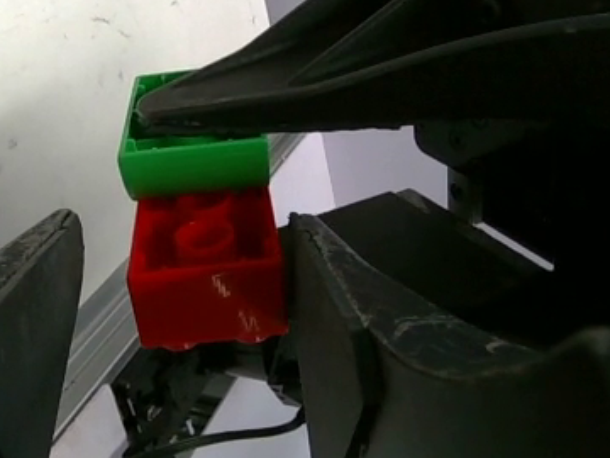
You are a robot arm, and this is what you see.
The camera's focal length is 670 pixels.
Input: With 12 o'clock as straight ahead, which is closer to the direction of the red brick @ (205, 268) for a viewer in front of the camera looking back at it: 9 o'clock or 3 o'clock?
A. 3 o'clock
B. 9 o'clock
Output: A. 3 o'clock
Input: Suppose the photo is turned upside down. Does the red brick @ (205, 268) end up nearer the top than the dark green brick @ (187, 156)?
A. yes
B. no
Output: A. yes
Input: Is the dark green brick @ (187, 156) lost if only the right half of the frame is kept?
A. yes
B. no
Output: A. yes
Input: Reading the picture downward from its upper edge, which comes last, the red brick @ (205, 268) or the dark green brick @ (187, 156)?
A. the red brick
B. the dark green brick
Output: A. the red brick
